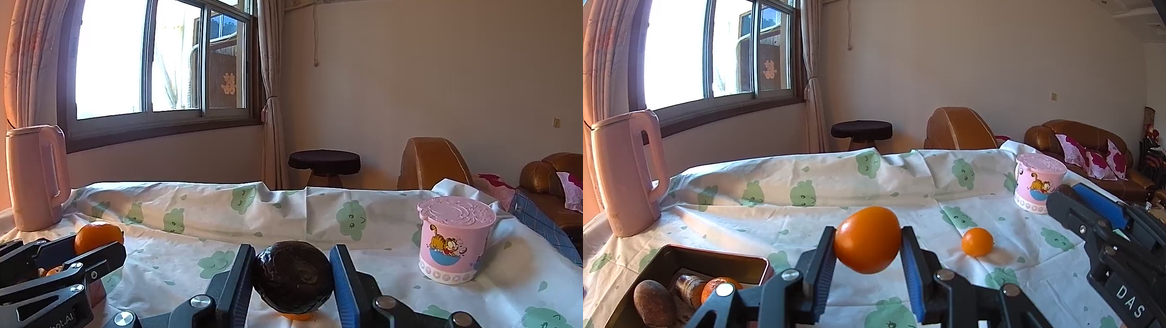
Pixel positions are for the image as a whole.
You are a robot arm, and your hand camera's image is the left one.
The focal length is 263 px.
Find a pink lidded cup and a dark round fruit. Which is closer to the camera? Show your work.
Pink lidded cup: at (454, 239), depth ≈ 24.0 cm
Dark round fruit: at (292, 276), depth ≈ 10.6 cm
Comparison: 10.6 < 24.0
Closer: dark round fruit
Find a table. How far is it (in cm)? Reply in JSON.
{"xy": [494, 324], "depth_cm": 17.4}
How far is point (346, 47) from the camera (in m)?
2.232
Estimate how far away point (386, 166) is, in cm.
233.8
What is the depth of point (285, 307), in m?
0.104
